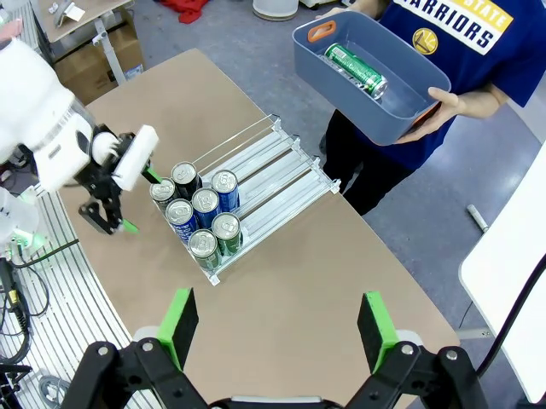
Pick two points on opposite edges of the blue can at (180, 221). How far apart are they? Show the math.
Real span ≈ 4.7 cm
Opposite edges: (173, 227), (193, 212)
Span in the image = √((193 − 173)² + (227 − 212)²) = 25 px
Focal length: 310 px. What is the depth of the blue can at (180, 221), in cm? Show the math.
Distance = focal length × real span ÷ span in the image = 310 × 4.7 ÷ 25 = 58.3 cm
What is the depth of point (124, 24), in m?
1.659
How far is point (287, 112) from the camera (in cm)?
193.2
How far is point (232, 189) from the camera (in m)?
0.579
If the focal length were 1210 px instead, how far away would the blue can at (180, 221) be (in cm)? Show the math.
Distance = focal length × real span ÷ span in the image = 1210 × 4.7 ÷ 25 = 227.5 cm
